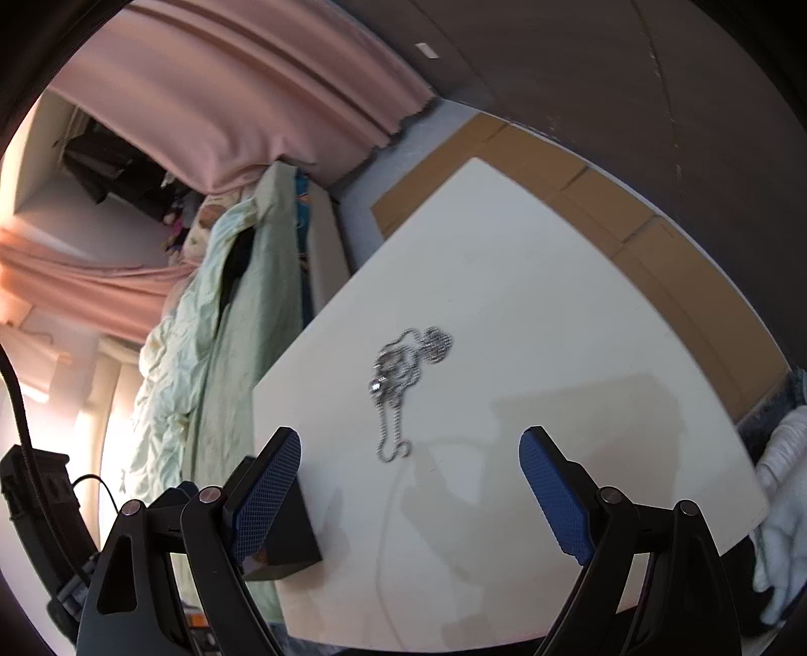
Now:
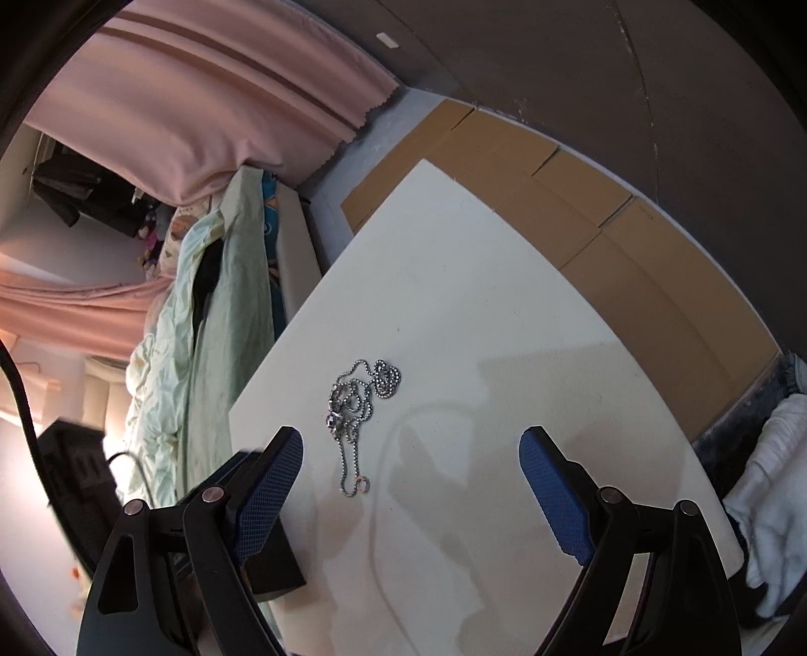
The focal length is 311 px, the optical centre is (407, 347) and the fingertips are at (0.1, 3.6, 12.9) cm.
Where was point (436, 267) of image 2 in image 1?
[489, 248]
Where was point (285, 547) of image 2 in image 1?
[304, 523]
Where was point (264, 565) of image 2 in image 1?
[281, 538]
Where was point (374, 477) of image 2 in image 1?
[416, 441]
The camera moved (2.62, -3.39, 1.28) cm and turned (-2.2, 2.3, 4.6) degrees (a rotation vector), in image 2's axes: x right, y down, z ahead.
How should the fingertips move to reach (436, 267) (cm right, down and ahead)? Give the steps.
Match in image 1: (489, 248)
Lens distortion: too large to triangulate
Depth by eye ≈ 20.8 cm
Right of the camera ≈ 2.0 cm
Down from the camera ≈ -5.5 cm
Offset = (right, down, depth) - fingertips = (2.0, -5.5, 20.8) - (0.1, 3.6, 12.9) = (1.9, -9.1, 7.9) cm
Would the fingertips close on that exact spot? no
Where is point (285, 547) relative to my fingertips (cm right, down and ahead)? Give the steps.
Match in image 1: (304, 523)
Lens distortion: too large to triangulate
Depth by eye ≈ 24.8 cm
Right of the camera ≈ -12.3 cm
Down from the camera ≈ 20.2 cm
Offset = (right, down, depth) - fingertips = (-12.3, 20.2, 24.8) - (0.1, 3.6, 12.9) = (-12.4, 16.6, 11.9) cm
Would the fingertips close on that exact spot? no
